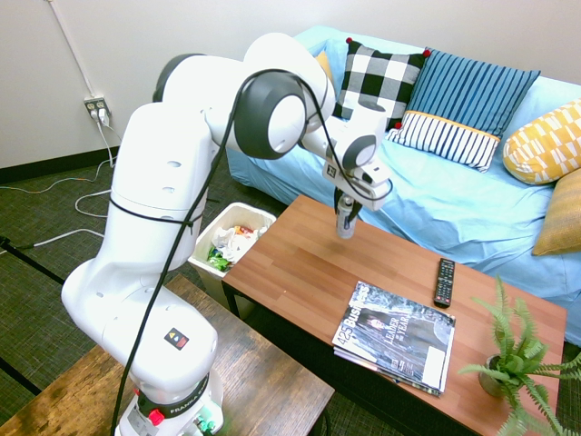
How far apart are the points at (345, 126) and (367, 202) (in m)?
0.227
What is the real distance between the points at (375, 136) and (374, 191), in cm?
14.3
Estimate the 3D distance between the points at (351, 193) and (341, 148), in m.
0.216
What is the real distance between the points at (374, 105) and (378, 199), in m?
0.226
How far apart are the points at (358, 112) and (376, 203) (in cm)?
23.5
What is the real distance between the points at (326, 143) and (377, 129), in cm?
12.5
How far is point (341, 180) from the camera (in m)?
0.976
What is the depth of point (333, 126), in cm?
79.6
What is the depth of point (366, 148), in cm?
77.9
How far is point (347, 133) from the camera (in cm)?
77.7
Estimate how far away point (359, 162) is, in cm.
79.3
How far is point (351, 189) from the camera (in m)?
0.959
